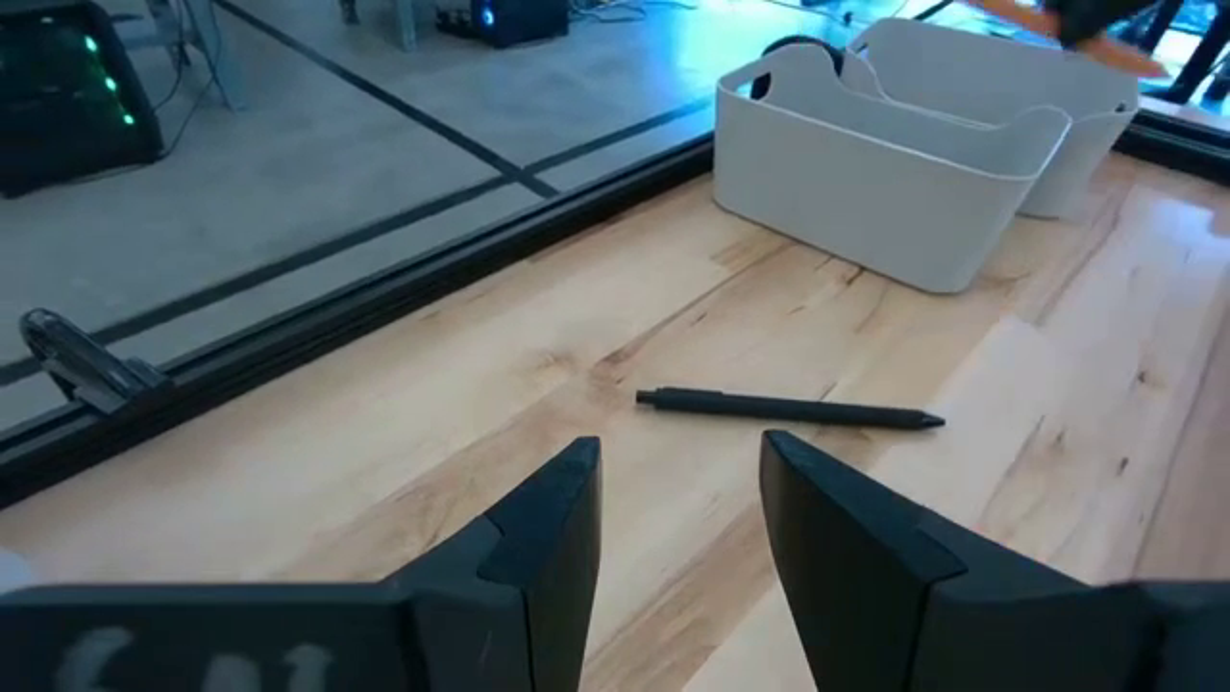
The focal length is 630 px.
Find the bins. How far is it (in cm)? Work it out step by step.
Location: (875, 193)
Opposite edges: (716, 128), (1018, 206)
Apparent size = sqrt((1018 - 716)^2 + (206 - 128)^2) = 312 px
True size ≈ 17.5 cm
Depth = focal length * true size / apparent size = 630 * 17.5 / 312 = 35.3 cm
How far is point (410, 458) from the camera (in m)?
0.26
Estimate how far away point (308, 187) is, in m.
2.00
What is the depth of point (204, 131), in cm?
227.0
